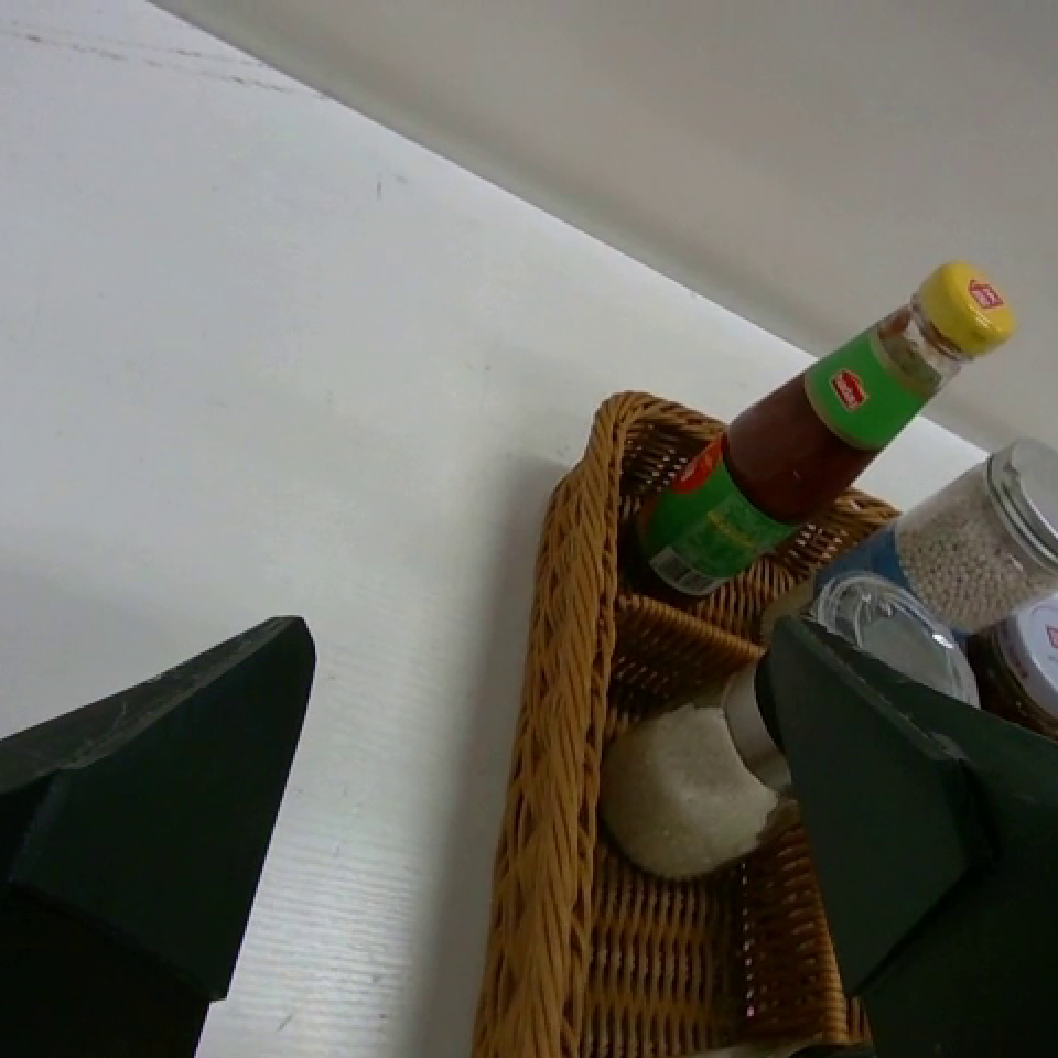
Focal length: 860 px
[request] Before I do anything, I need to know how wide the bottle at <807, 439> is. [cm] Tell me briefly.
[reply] The estimated width of the bottle at <807, 439> is 4.5 centimetres.
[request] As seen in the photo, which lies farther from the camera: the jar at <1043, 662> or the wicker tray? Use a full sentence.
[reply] Out of the jar at <1043, 662> and the wicker tray, the one further from the camera is the jar.
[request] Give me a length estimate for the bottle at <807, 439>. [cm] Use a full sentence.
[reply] In real life, the bottle at <807, 439> is about 18.9 centimetres long.
